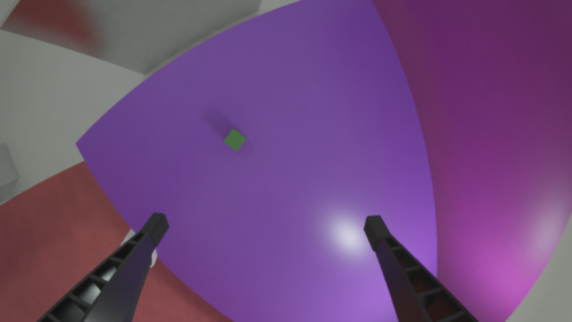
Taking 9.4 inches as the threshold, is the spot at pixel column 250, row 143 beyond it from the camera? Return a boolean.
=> True
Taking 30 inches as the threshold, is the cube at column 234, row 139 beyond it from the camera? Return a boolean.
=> False
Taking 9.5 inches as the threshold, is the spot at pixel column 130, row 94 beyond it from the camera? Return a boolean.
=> True
